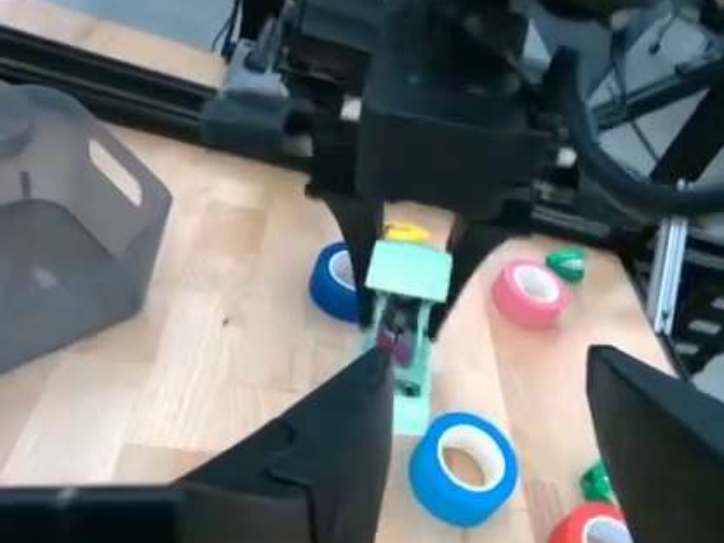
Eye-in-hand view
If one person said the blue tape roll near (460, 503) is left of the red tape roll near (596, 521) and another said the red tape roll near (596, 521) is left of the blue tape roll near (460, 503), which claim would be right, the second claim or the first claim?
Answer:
The first claim.
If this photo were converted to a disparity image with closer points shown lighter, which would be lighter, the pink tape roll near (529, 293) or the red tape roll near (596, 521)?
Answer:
The red tape roll.
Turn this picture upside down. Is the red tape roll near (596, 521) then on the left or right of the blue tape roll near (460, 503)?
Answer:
Left.
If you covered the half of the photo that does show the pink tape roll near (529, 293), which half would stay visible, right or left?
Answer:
Left.
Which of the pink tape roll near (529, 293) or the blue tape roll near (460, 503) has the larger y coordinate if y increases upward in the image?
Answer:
The pink tape roll.
